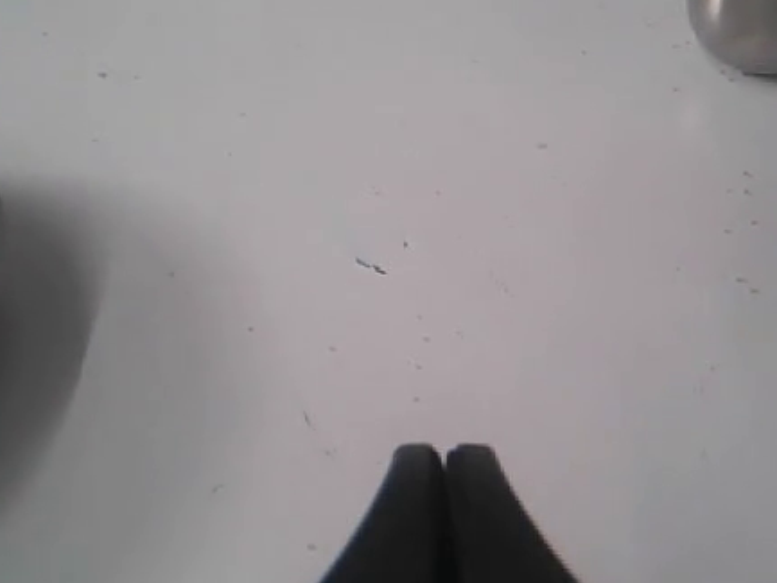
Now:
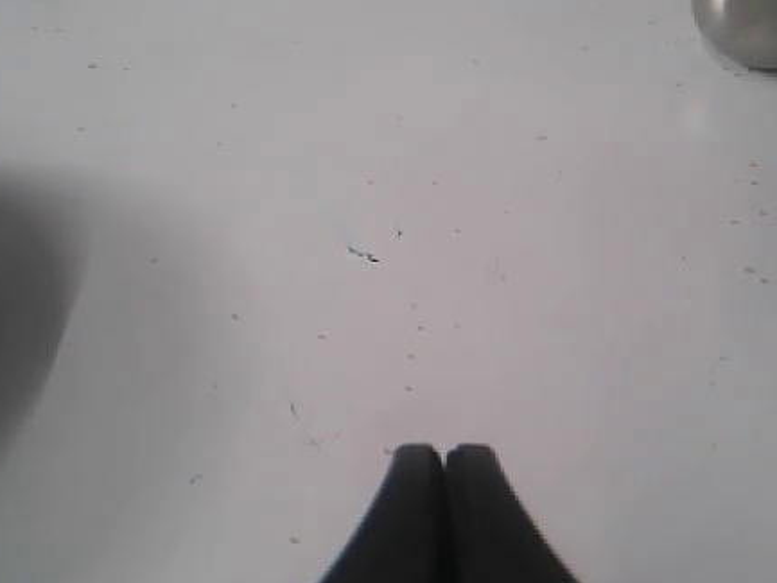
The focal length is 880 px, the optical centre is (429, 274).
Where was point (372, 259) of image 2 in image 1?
[379, 270]
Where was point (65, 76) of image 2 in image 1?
[77, 83]
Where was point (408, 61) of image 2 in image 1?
[411, 67]
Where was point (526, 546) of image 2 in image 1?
on the gripper
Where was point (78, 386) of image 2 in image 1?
[102, 399]
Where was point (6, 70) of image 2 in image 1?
[19, 78]
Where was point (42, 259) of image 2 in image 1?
[63, 271]
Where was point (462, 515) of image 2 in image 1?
on the gripper
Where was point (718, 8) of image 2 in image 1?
[714, 16]
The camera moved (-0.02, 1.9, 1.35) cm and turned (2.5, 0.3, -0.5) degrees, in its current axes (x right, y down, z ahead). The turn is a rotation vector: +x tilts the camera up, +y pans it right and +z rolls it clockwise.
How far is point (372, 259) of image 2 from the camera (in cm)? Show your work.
In image 1: (379, 270)
Lens distortion: small
Without the rotation = (379, 270) rotated by (-2.5, -0.3, 0.5) degrees = (374, 308)
Parallax in y = 308 − 259 = 49 px
Pixels from centre = 308 − 274 = 34 px
Depth = (focal length × move down − pixels from centre × move ahead) ÷ parallax = (880 × 1.9 − 34 × 1.35) ÷ 49 = (1672 − 45.9) ÷ 49 = 1626.1 ÷ 49 = 33.2 cm
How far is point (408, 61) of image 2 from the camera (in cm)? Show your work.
In image 1: (411, 67)
Lens distortion: small
Without the rotation = (411, 67) rotated by (-2.5, -0.3, 0.5) degrees = (408, 107)
Parallax in y = 107 − 61 = 46 px
Pixels from centre = 107 − 274 = -167 px
Depth = (focal length × move down − pixels from centre × move ahead) ÷ parallax = (880 × 1.9 − (-167) × 1.35) ÷ 46 = (1672 − (-225.45)) ÷ 46 = 1897.45 ÷ 46 = 41.2 cm
